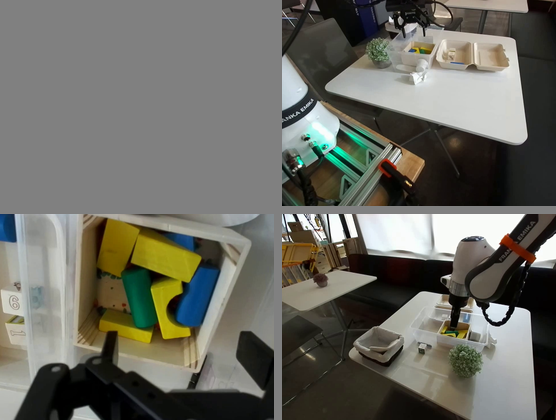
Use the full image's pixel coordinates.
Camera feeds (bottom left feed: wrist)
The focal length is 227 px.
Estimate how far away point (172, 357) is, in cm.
23.8
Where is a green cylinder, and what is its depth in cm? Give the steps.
Position in the image: (139, 298)
Edge pixels: (133, 267), (146, 328)
Apparent size = √((146 - 133)² + (328 - 267)²) = 62 px
Actual size ≈ 6.4 cm
Depth = focal length · actual size / apparent size = 227 · 6.4 / 62 = 23.4 cm
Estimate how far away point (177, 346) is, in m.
0.252
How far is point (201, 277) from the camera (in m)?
0.211
